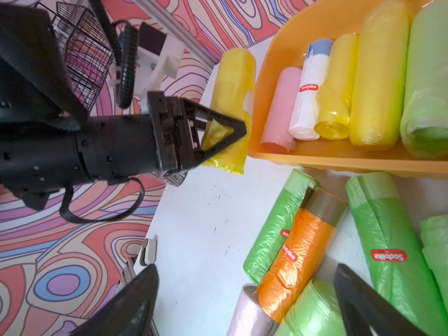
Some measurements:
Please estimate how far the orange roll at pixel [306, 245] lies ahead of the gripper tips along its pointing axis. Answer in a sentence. Along the gripper's pointing direction, the orange roll at pixel [306, 245] lies ahead of the fingertips by 9.3 cm.
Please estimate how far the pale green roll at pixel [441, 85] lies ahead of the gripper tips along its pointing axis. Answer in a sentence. Along the gripper's pointing direction, the pale green roll at pixel [441, 85] lies ahead of the fingertips by 11.2 cm.
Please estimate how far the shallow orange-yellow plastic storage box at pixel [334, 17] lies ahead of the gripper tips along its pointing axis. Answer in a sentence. Along the gripper's pointing direction, the shallow orange-yellow plastic storage box lies ahead of the fingertips by 30.2 cm.
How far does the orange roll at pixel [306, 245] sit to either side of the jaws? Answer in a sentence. The lateral offset of the orange roll at pixel [306, 245] from the gripper fingertips is 6.8 cm to the right.
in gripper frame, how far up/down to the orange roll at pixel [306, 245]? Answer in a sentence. For the arm to point straight at the orange roll at pixel [306, 245], its up/down shift in the gripper frame is 8.3 cm down.
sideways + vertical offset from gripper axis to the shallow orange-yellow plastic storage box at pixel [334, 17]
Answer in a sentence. In the gripper frame, pointing the fingers straight at the shallow orange-yellow plastic storage box at pixel [334, 17] calls for a shift of 13.7 cm to the right and 15.1 cm up.
